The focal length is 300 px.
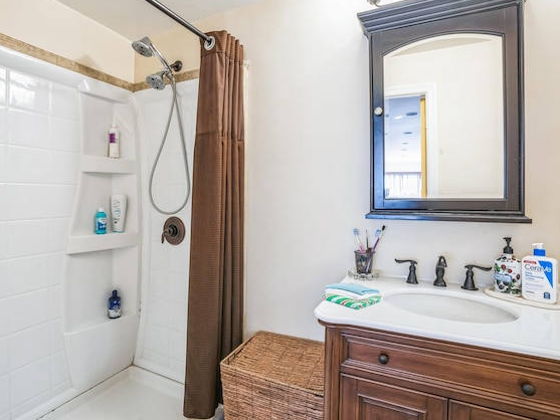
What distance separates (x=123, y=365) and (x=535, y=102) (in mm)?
2547

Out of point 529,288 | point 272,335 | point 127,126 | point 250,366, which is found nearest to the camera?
point 529,288

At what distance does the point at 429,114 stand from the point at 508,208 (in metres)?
0.47

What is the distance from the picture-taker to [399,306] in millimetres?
1215

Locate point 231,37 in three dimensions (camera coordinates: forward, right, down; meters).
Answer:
(1.55, -0.25, -0.89)

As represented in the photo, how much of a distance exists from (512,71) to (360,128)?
578 millimetres

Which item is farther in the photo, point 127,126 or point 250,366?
point 127,126

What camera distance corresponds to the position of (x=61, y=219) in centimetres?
164

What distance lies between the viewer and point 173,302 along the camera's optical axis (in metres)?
1.88

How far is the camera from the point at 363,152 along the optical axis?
56.2 inches

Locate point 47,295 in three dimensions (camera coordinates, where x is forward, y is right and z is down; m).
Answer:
(1.58, -1.24, 0.46)

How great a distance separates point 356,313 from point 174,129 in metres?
1.52

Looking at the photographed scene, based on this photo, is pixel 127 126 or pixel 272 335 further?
pixel 127 126

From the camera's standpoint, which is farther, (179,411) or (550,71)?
(179,411)

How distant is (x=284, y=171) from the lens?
1.60m

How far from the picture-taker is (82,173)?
1.72 metres

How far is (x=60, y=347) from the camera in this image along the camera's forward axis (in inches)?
64.3

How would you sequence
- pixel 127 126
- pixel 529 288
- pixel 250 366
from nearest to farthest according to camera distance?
pixel 529 288 → pixel 250 366 → pixel 127 126

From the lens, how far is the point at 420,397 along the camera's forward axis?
0.89m

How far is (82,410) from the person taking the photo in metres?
1.65

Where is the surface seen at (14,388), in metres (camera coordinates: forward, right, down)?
(1.44, -1.29, 0.87)

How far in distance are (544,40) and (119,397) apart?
2.69 meters

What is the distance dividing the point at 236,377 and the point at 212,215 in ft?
2.37
